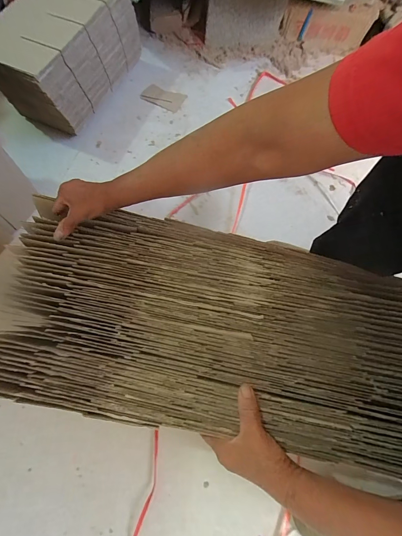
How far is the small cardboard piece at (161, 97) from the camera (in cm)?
84.6
